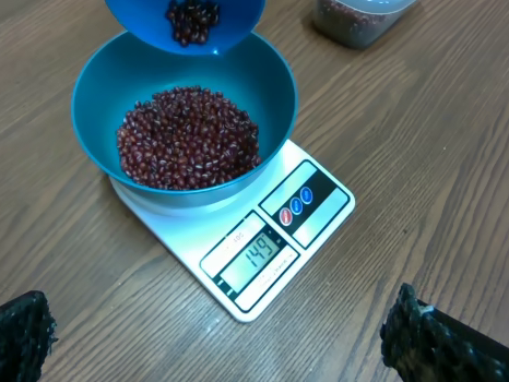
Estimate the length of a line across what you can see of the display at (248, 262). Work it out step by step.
True size ≈ 5.2 cm
Edge pixels: (228, 284), (271, 239)
Apparent size = √((271 − 228)² + (284 − 239)²) = 62 px
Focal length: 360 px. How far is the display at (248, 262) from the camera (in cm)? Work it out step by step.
Depth = focal length × true size / apparent size = 360 × 5.2 / 62 = 30.2 cm
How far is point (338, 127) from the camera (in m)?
0.377
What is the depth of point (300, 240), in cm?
30.3
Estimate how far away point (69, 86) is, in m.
0.402
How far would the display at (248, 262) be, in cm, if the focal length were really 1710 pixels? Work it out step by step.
Depth = focal length × true size / apparent size = 1710 × 5.2 / 62 = 143.4 cm
